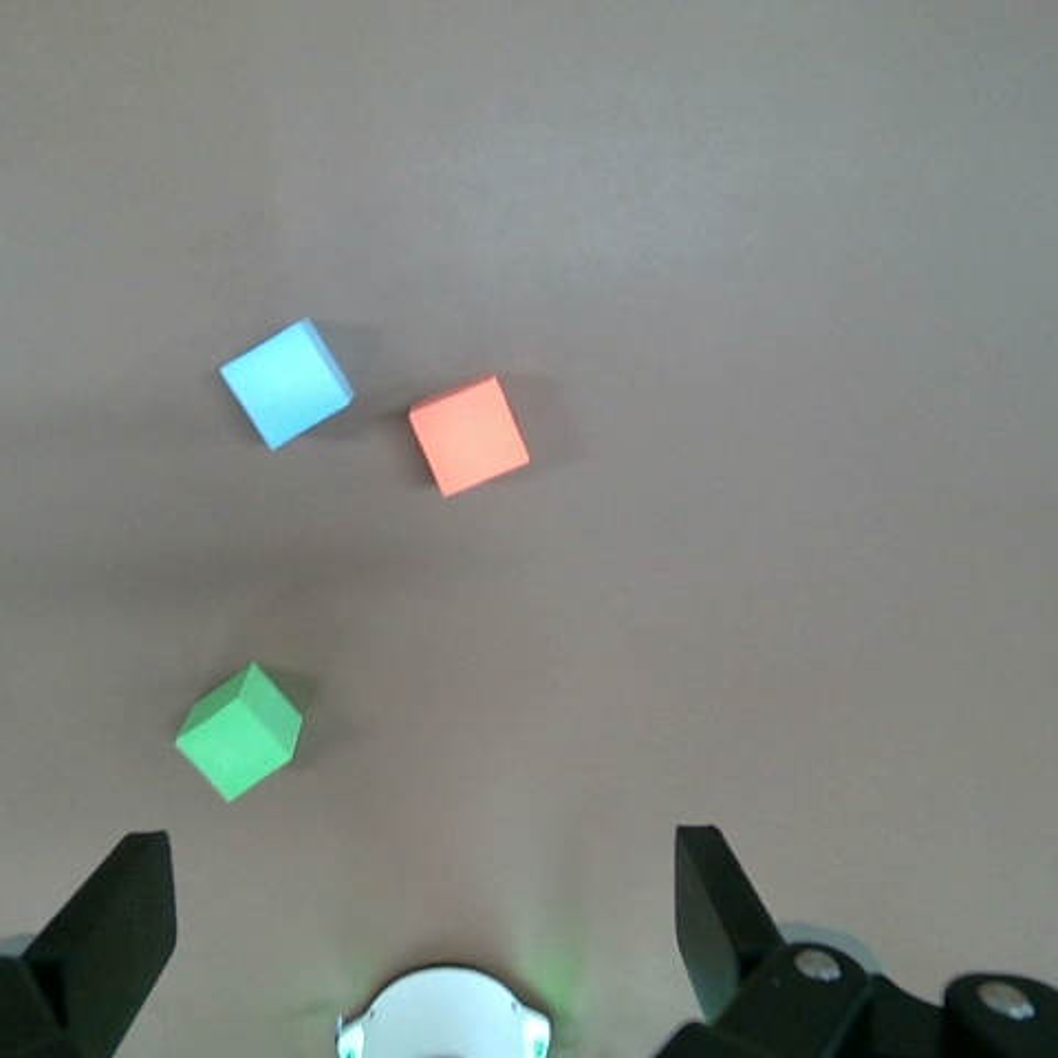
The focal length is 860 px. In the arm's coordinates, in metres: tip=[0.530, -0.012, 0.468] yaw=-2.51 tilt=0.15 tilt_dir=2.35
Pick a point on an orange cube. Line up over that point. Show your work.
Orange cube: pixel (468, 435)
Where the gripper would land: (443, 458)
Offset right in the image ≈ 0.016 m
Offset up in the image ≈ 0.015 m
Image right, in the arm's axes = (cos(yaw), sin(yaw)) = (cos(-2.51), sin(-2.51)) = (-0.807, -0.590)
Image up, in the arm's axes = (-sin(yaw), cos(yaw)) = (0.590, -0.807)
Move = offset right * image right + offset up * image up = 0.016 * (-0.807, -0.590) + 0.015 * (0.590, -0.807) = (-0.004, -0.022) m
Goal = tip + move = (0.530, -0.012) + (-0.004, -0.022) = (0.526, -0.034) m
Length of the move = sqrt((-0.004)^2 + (-0.022)^2) = 0.022 m
Already lined up (within 0.02 m)? 0.022 >= 0.02, so no
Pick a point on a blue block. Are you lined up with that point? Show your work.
Blue block: pixel (287, 384)
Where the gripper would land: (443, 458)
Offset right in the image ≈ -0.099 m
Offset up in the image ≈ 0.050 m
Image right, in the arm's axes = (cos(yaw), sin(yaw)) = (cos(-2.51), sin(-2.51)) = (-0.807, -0.590)
Image up, in the arm's axes = (-sin(yaw), cos(yaw)) = (0.590, -0.807)
Move = offset right * image right + offset up * image up = -0.099 * (-0.807, -0.590) + 0.050 * (0.590, -0.807) = (0.109, 0.018) m
Goal = tip + move = (0.530, -0.012) + (0.109, 0.018) = (0.639, 0.006) m
Length of the move = sqrt(0.109^2 + 0.018^2) = 0.110 m
Lined up (within 0.02 m)? 0.110 >= 0.02, so no
